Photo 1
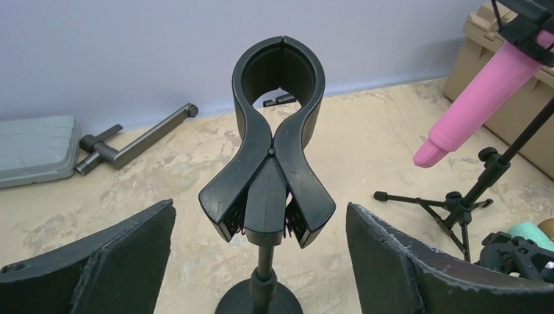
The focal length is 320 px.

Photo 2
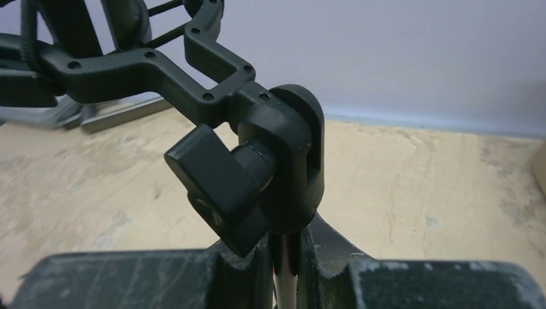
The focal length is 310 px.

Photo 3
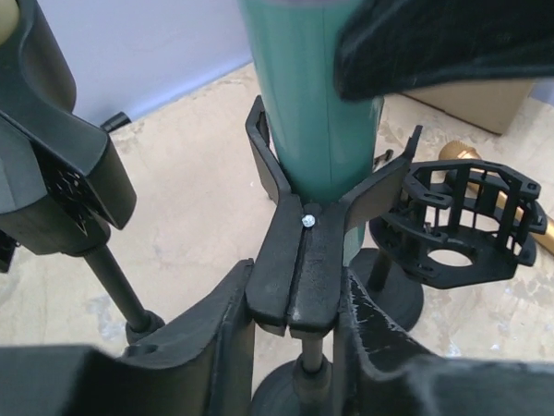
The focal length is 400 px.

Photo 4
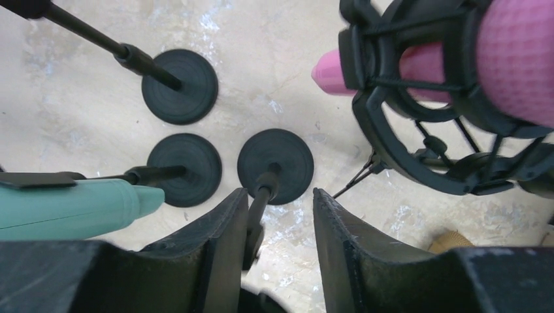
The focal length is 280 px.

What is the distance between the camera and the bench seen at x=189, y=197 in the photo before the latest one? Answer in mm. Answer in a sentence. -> The depth is 536 millimetres.
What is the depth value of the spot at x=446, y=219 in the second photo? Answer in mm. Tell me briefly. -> Roughly 379 millimetres from the viewpoint.
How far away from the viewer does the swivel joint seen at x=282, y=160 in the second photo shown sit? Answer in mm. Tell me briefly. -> Approximately 97 millimetres.
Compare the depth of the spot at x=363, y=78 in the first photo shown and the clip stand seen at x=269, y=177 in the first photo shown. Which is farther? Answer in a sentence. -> The spot at x=363, y=78 in the first photo shown lies farther out.
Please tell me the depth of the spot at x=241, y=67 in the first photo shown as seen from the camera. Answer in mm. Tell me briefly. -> Roughly 148 millimetres from the viewpoint.
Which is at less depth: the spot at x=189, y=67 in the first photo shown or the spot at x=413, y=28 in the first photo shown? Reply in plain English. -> The spot at x=189, y=67 in the first photo shown, by the look of it.
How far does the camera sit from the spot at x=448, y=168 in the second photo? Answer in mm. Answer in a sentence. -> Its depth is about 434 millimetres.
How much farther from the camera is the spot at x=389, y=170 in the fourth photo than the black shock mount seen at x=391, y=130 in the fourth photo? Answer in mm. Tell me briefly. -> 334 millimetres farther.
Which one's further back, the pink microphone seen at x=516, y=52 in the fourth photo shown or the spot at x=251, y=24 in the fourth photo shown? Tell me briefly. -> The spot at x=251, y=24 in the fourth photo shown.
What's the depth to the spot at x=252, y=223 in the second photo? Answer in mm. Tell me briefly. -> 91 millimetres or so.
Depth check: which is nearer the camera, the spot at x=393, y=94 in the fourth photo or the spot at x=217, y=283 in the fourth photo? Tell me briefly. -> Should be the spot at x=217, y=283 in the fourth photo.
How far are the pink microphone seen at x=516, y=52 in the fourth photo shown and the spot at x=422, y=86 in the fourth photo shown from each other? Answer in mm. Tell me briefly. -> Straight line: 22 millimetres.
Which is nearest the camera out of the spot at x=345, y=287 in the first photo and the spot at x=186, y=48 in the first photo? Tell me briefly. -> The spot at x=345, y=287 in the first photo, it seems.
